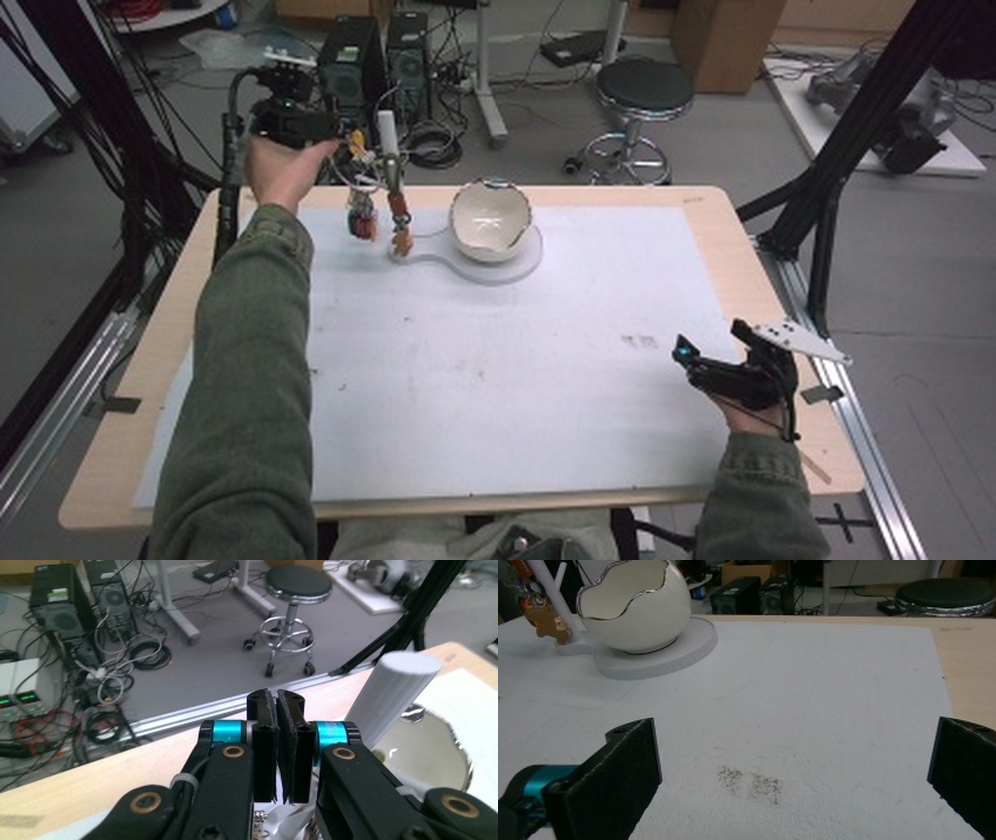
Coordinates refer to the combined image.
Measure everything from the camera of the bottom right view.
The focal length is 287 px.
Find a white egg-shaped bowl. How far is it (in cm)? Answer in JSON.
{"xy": [632, 602], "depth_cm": 30.2}
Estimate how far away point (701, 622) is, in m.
0.43
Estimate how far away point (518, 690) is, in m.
0.35
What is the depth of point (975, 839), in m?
0.16
